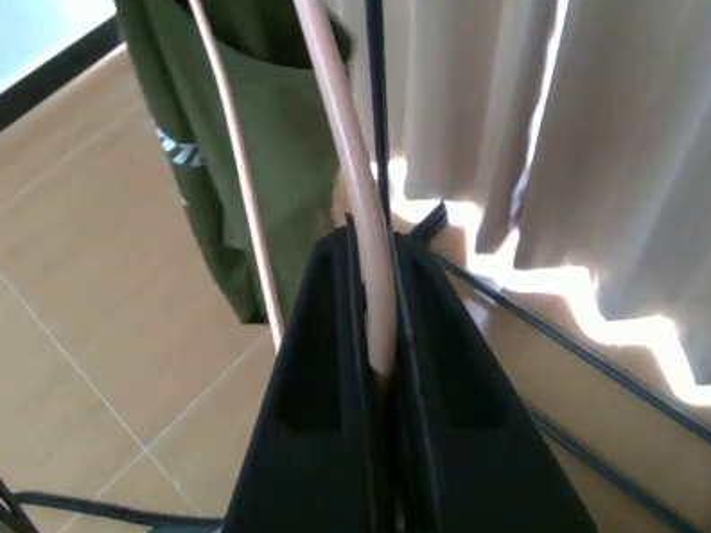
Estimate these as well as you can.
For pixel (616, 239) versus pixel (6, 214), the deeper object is pixel (6, 214).
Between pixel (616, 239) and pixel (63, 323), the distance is 117cm.
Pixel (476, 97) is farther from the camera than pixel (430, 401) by 79cm.
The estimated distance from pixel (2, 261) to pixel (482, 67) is 126cm.
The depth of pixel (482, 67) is 83cm.
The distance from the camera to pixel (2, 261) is 143cm.
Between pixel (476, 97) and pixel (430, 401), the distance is 85cm.
